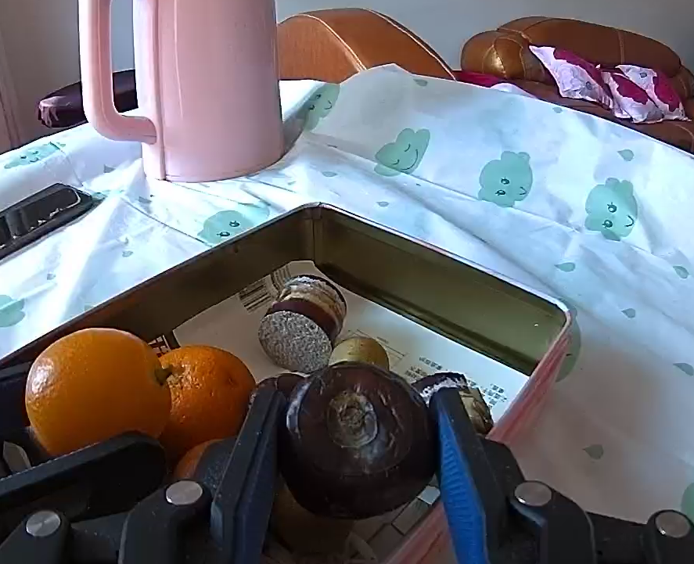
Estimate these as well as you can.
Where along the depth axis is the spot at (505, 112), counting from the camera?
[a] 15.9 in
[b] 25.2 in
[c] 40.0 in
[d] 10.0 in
a
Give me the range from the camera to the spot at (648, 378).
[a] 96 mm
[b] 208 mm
b
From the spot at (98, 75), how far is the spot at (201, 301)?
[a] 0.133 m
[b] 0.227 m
b
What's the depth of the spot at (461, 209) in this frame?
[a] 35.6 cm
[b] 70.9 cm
a
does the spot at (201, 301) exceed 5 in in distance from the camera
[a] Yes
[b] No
a
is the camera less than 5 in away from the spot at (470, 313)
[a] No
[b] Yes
a
